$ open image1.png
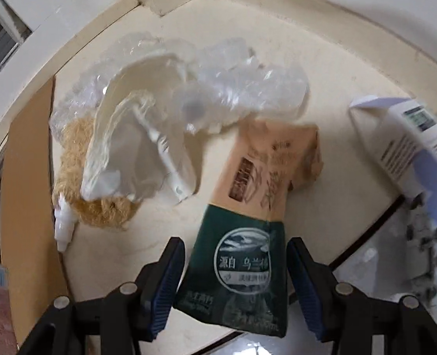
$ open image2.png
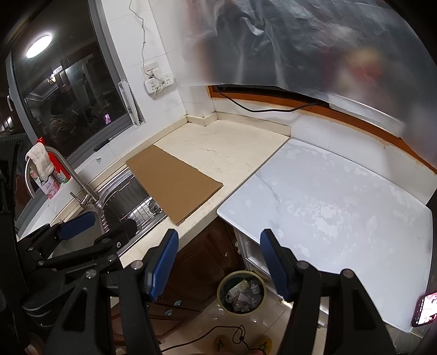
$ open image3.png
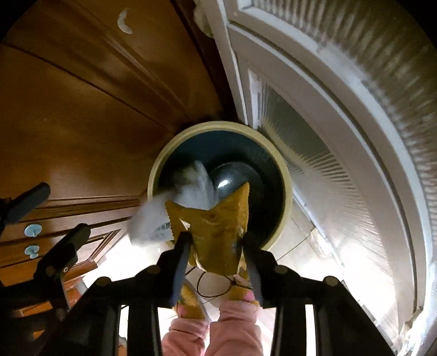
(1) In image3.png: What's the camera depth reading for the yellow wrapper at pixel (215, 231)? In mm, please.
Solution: 117
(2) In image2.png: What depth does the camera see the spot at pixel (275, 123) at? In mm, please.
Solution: 568
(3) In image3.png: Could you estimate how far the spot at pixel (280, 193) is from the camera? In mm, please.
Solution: 286
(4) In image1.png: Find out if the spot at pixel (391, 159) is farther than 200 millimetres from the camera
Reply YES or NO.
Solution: NO.
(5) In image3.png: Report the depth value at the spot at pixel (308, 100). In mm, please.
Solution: 95
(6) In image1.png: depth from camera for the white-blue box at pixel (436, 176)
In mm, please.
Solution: 76
